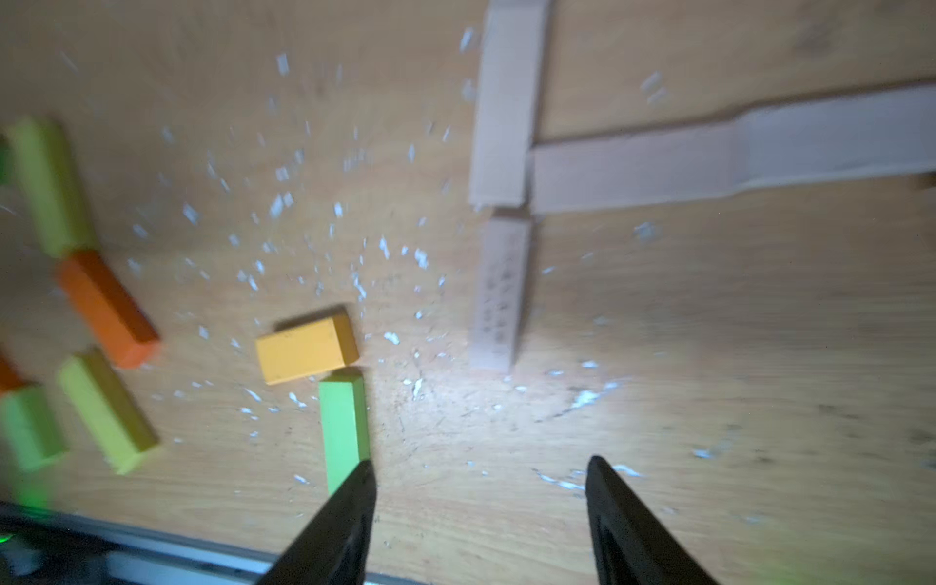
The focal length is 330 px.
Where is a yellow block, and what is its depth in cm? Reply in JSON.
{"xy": [307, 350], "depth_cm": 19.7}
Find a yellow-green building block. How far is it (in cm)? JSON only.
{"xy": [122, 431], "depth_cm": 24.2}
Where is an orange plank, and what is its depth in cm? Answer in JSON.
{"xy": [99, 297], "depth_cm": 23.6}
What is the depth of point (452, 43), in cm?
17.6
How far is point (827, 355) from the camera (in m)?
0.150
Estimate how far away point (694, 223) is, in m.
0.158
